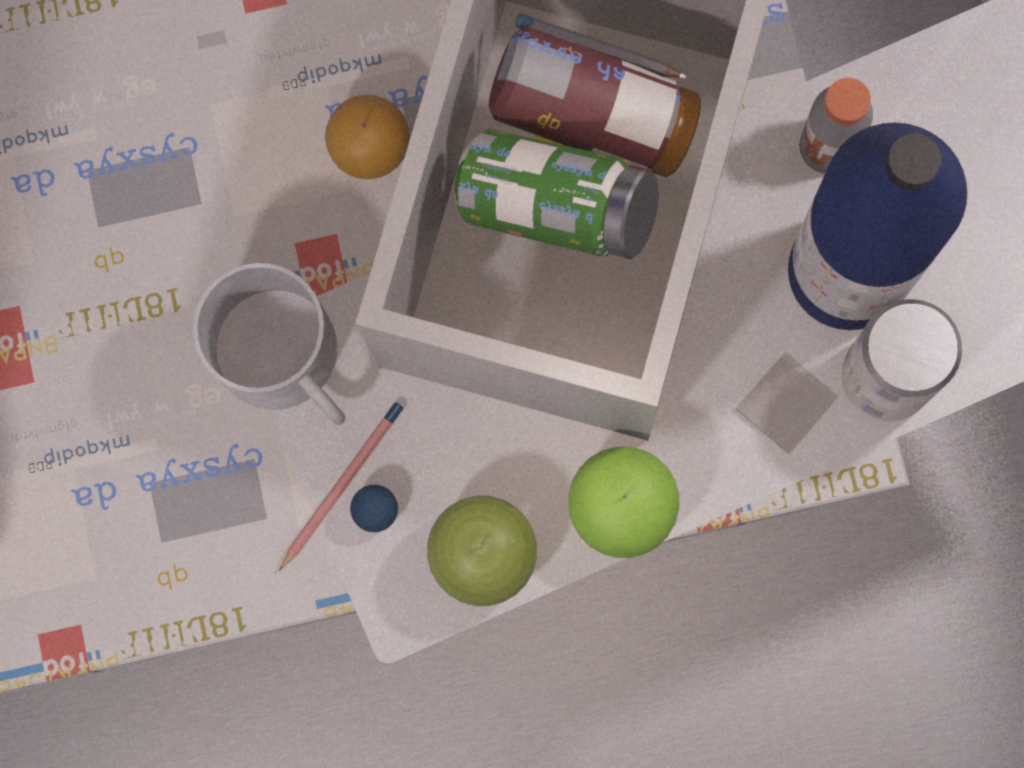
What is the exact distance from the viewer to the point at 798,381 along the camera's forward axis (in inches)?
60.85

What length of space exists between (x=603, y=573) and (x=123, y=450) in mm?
773

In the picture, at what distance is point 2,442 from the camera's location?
5.125 ft

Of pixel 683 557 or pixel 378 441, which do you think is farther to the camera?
pixel 683 557

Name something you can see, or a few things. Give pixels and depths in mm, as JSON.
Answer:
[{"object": "can", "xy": [901, 360], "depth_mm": 1428}, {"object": "bottle", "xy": [834, 121], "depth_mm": 1469}]

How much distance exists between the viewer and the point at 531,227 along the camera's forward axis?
4.621 ft

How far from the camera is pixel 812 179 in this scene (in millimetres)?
1574

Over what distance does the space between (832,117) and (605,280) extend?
0.21m

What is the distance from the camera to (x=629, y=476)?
147.4cm

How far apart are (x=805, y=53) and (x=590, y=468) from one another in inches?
37.16

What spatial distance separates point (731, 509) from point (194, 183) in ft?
1.50

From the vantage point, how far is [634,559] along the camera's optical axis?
87.48 inches

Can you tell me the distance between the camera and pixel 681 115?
1444mm

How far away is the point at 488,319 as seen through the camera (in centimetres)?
156.2

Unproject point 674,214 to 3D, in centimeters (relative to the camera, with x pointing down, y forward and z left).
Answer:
(-12.2, 157.0, -11.7)

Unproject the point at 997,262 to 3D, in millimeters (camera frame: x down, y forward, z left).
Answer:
(-87, 1560, -348)

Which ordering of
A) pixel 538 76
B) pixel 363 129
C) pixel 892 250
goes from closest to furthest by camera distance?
pixel 892 250 < pixel 538 76 < pixel 363 129

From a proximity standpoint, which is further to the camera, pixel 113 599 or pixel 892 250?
pixel 113 599
